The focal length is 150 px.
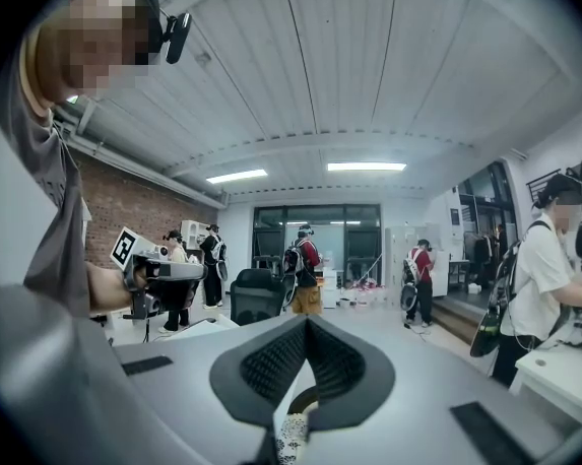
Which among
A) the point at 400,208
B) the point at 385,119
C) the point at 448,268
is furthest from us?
the point at 400,208

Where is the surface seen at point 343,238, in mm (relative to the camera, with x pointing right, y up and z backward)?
(1378, -142, -3855)

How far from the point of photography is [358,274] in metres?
3.610

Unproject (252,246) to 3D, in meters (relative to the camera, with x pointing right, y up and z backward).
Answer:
(-1.131, -0.396, -4.454)

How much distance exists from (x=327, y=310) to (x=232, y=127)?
368.7 centimetres

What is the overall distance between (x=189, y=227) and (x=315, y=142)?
316.7cm

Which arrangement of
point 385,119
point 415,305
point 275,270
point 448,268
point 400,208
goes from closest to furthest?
point 385,119 < point 415,305 < point 448,268 < point 400,208 < point 275,270

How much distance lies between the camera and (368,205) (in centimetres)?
382.7

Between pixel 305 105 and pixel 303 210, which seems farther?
pixel 303 210

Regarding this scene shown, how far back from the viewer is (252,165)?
292.1cm

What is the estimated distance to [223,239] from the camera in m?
4.395

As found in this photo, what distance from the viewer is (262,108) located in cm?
157.8

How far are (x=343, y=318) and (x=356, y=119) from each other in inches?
126.34

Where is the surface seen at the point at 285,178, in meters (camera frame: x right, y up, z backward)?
(-0.126, 1.230, -3.397)

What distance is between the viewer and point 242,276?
131.5 centimetres

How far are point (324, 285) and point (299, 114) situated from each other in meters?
3.106

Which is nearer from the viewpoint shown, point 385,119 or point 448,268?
point 385,119

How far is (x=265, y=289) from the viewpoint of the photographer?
1.275 m

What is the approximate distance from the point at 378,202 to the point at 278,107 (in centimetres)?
312.0

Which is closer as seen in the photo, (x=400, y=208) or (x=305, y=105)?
(x=305, y=105)

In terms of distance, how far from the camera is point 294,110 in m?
1.593

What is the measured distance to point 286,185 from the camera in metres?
3.759

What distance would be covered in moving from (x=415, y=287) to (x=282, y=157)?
3163 millimetres
